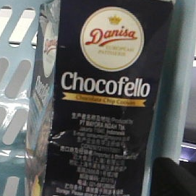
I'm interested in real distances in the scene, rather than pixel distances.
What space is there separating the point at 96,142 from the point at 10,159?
169 millimetres

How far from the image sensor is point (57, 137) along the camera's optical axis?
129 mm

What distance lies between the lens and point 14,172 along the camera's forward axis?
27.2 cm

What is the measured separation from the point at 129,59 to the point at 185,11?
0.090 feet

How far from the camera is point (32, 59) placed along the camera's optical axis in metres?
0.290

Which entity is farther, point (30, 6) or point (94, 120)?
point (30, 6)

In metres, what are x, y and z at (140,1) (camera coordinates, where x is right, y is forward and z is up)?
(0.015, 0.126, 0.034)

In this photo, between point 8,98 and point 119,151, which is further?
point 8,98

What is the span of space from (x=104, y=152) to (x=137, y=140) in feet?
0.042

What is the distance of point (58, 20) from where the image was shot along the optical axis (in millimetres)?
124

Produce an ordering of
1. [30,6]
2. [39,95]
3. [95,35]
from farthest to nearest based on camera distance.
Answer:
[30,6]
[39,95]
[95,35]

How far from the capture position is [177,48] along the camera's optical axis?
13.6 cm

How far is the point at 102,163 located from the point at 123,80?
31mm

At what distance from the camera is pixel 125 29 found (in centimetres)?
12.7

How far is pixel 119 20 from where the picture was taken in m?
0.126

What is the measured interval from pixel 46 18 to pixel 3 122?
13.1cm

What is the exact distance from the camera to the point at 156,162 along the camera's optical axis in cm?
11.6

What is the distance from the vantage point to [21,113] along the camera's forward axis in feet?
0.935

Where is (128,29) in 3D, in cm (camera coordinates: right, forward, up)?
(1.1, 12.7, 2.4)

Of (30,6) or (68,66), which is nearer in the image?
(68,66)

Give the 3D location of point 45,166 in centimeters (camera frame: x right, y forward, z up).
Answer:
(-1.9, 13.0, -2.5)

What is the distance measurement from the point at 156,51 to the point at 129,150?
3.7 cm

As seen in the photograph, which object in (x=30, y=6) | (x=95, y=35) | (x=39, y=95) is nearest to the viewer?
(x=95, y=35)
